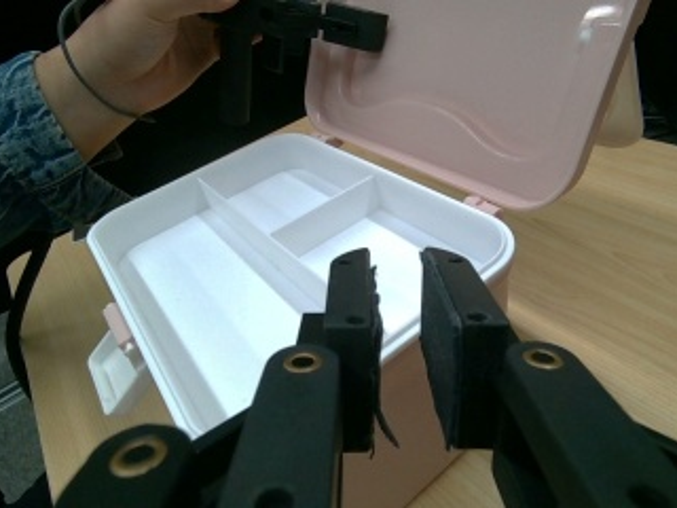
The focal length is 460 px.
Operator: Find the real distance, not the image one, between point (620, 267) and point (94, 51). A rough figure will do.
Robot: 16 inches
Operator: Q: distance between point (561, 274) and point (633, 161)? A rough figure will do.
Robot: 7 inches
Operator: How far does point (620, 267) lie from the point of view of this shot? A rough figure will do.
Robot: 13 inches
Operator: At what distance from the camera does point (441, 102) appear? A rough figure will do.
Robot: 11 inches
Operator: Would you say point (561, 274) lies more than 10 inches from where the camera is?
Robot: yes
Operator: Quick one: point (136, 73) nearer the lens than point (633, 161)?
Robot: yes
